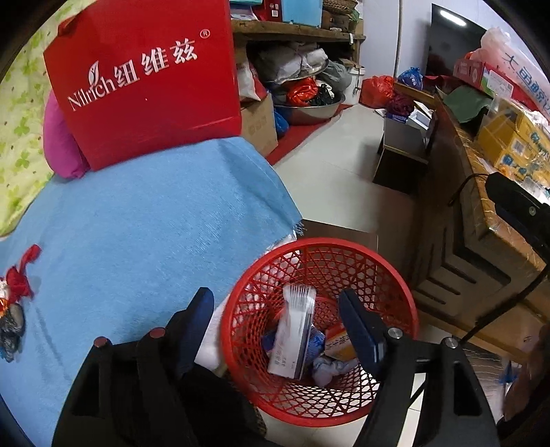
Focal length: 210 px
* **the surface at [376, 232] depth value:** 71 centimetres.
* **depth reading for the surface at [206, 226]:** 24 centimetres.
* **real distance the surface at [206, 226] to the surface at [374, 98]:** 182 centimetres.
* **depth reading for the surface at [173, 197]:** 26 centimetres.
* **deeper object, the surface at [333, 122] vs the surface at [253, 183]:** The surface at [333, 122].
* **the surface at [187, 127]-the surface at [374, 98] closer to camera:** The surface at [187, 127].
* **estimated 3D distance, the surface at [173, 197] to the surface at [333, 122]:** 131 centimetres.
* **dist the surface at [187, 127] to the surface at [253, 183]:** 16 centimetres.
